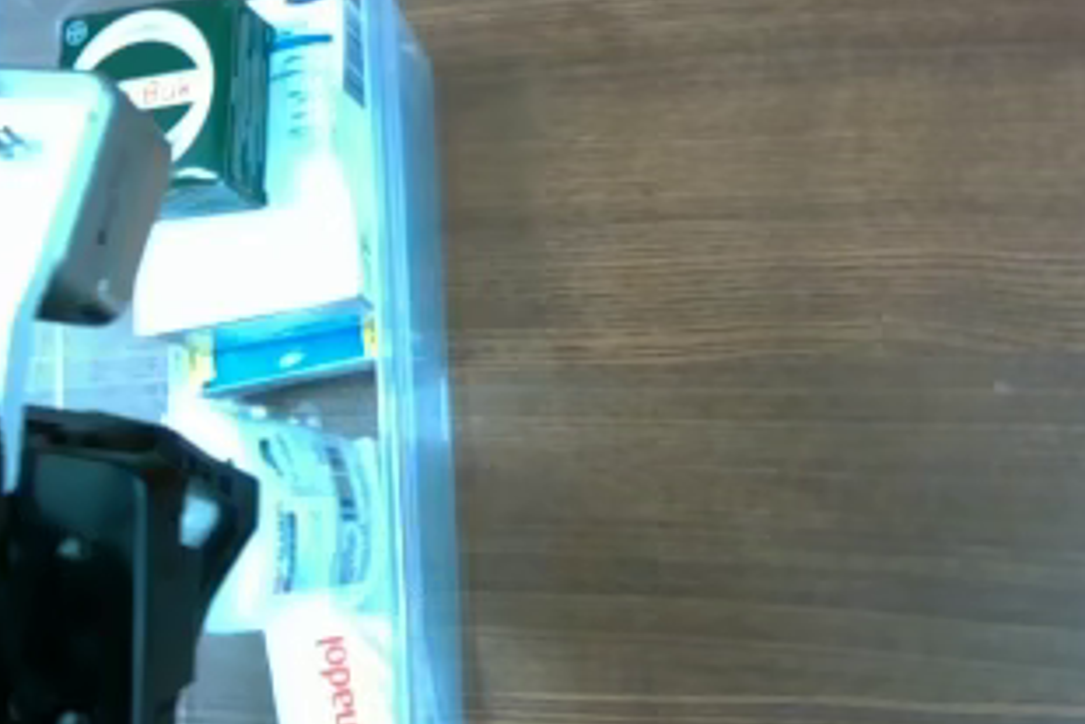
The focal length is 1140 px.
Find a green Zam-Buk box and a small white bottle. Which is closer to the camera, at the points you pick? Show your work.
Green Zam-Buk box: pixel (183, 47), depth ≈ 34.3 cm
Small white bottle: pixel (316, 547), depth ≈ 37.8 cm
Compare the depths: 34.3 < 37.8
Closer: green Zam-Buk box
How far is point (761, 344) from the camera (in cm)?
40.5
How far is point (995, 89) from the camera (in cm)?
39.7
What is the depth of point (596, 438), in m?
0.41
